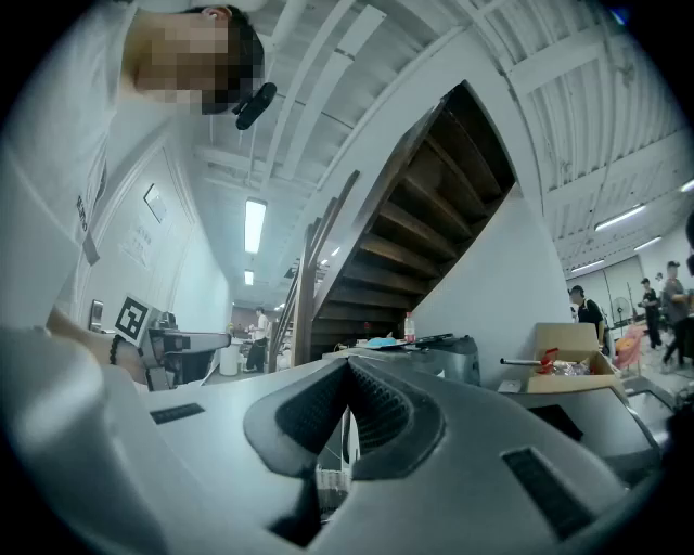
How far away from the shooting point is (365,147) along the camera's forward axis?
980mm

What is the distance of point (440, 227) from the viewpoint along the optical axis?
1.370m

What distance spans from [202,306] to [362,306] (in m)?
2.285

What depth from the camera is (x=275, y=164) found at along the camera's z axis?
1.071 meters

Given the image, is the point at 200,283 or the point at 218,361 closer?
the point at 200,283

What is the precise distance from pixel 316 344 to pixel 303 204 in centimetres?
169.2

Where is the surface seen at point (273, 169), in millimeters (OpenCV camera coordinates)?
(-588, -851, 1113)

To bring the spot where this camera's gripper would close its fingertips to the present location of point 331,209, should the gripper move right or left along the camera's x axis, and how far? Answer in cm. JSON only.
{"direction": "left", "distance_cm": 14.9}

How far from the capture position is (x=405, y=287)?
1663 millimetres

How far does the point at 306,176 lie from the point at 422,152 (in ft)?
3.558

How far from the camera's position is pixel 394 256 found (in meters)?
1.342

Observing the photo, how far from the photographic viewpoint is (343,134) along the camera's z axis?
107.3 centimetres

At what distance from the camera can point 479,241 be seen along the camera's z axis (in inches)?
56.43

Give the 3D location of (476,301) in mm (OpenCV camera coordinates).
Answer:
(1305, 261, 1405)

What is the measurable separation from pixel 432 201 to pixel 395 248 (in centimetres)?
48.6

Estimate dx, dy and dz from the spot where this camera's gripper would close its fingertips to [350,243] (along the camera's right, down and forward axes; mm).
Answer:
(30, -292, 1074)

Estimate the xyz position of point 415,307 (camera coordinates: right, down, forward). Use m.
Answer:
(0.865, 0.395, 1.976)

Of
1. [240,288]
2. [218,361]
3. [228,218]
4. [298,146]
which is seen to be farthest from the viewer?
[240,288]

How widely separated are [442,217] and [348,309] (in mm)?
1283

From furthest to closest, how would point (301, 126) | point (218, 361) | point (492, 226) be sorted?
1. point (218, 361)
2. point (492, 226)
3. point (301, 126)

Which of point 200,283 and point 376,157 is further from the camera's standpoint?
point 200,283

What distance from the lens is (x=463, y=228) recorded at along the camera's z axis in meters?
1.350

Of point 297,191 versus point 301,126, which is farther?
point 297,191

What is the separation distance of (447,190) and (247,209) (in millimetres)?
1824

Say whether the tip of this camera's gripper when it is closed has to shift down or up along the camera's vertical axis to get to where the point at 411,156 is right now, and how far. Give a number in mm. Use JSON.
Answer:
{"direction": "up", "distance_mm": 764}

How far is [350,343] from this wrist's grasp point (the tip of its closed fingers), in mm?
1895

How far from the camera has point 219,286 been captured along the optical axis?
8.881ft
